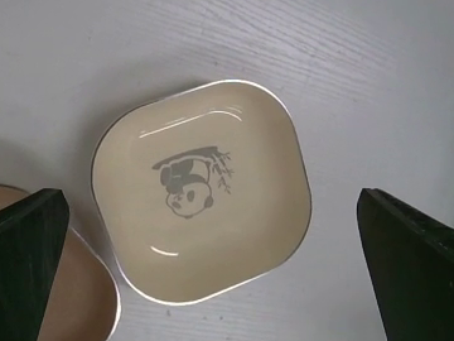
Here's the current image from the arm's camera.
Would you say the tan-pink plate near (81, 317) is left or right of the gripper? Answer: left
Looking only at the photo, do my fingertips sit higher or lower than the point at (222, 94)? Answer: lower
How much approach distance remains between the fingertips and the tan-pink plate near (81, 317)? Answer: 4.3 cm
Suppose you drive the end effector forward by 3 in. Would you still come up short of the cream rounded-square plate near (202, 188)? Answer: yes
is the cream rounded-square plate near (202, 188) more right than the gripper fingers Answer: no
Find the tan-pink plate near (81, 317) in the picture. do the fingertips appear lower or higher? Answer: higher
